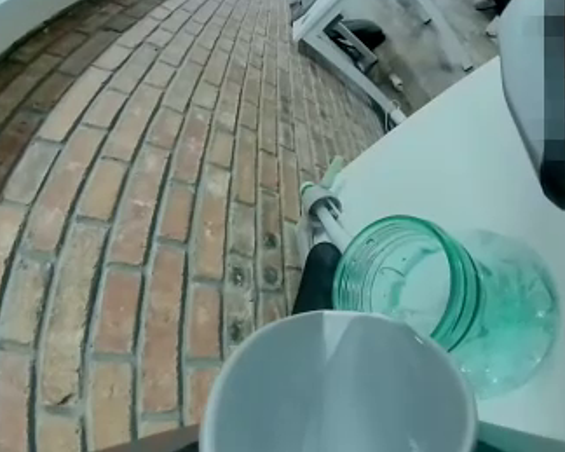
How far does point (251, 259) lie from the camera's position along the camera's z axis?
0.457 metres

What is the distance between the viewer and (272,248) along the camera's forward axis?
19.57 inches

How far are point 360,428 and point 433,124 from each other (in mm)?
438

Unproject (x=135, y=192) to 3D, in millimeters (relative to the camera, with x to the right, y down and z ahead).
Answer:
(-227, -57, 401)

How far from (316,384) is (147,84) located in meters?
0.658

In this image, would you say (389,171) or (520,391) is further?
(389,171)

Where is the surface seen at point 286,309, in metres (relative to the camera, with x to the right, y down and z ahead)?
(0.005, 0.144, 0.440)

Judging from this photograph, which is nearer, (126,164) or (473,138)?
(473,138)

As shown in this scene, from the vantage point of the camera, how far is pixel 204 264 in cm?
40.4

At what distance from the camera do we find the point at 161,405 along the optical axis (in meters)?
0.261

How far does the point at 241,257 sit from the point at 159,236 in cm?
13.4

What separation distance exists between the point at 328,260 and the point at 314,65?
1.208m

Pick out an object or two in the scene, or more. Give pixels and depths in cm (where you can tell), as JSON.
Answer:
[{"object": "clear green container", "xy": [447, 304]}, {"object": "cup", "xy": [339, 438], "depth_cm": 7.8}]

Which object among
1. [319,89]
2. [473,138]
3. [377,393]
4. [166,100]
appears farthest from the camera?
[319,89]

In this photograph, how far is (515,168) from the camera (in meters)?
0.251

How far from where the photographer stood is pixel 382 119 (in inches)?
57.08

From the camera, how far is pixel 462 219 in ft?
0.949

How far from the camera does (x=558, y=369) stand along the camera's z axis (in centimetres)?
14.2
